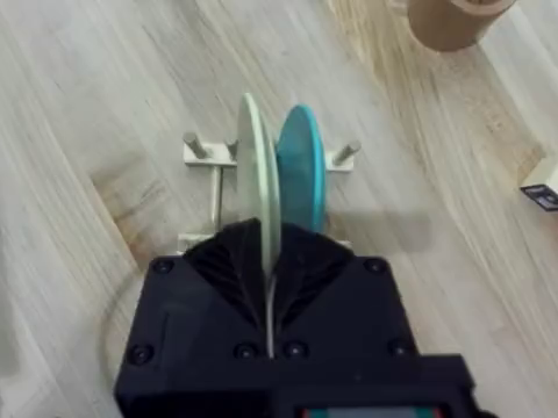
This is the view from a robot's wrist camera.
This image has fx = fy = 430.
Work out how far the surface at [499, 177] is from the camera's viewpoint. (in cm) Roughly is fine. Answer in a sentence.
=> The surface at [499, 177] appears at a camera distance of 34 cm.
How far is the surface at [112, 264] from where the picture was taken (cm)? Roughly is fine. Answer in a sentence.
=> The surface at [112, 264] lies at roughly 32 cm from the camera.
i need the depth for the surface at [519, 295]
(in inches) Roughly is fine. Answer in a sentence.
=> From the lens, the surface at [519, 295] is about 13 in away.
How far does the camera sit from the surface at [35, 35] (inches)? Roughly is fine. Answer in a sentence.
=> Relative to the camera, the surface at [35, 35] sits at a depth of 13 in.
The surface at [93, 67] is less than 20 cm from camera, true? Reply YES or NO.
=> NO.
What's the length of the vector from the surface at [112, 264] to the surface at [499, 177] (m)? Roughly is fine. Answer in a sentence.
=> The surface at [499, 177] lies at a distance from the surface at [112, 264] of about 0.31 m.
